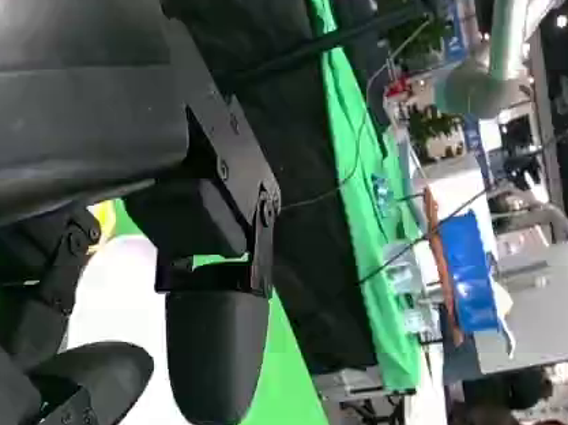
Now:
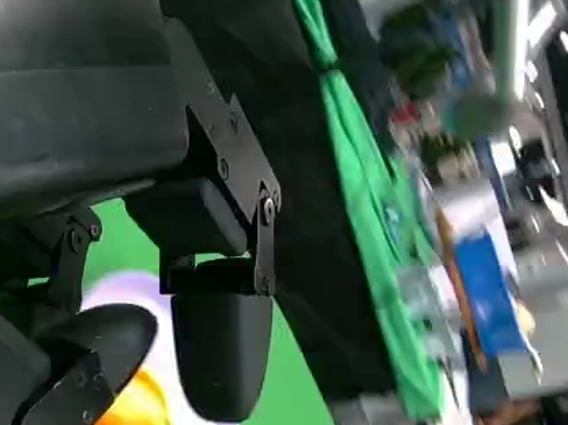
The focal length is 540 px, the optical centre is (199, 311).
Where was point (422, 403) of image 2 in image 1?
[400, 378]
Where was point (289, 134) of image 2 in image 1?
[285, 104]
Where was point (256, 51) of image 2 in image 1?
[256, 17]
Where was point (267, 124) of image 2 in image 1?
[263, 93]
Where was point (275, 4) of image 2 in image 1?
out of view
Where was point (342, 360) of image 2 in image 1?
[325, 331]
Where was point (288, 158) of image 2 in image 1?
[282, 129]
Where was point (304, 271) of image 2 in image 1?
[292, 243]
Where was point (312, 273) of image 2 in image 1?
[300, 244]
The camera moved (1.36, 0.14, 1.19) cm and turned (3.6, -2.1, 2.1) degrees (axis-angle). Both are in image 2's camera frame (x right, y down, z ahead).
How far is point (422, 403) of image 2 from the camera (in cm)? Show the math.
In image 1: (400, 378)
Lens distortion: small
With the camera's turn undone = (400, 378) rotated by (-3.6, 2.1, -2.1) degrees = (428, 406)
Parallax in x = 428 - 422 = 6 px, too small to triangulate
Depth ≈ 117.4 cm
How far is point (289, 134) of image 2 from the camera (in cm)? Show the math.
In image 1: (285, 104)
Lens distortion: small
With the camera's turn undone = (285, 104) rotated by (-3.6, 2.1, -2.1) degrees = (296, 138)
Parallax in x = 296 - 289 = 7 px, too small to triangulate
Depth ≈ 94.5 cm
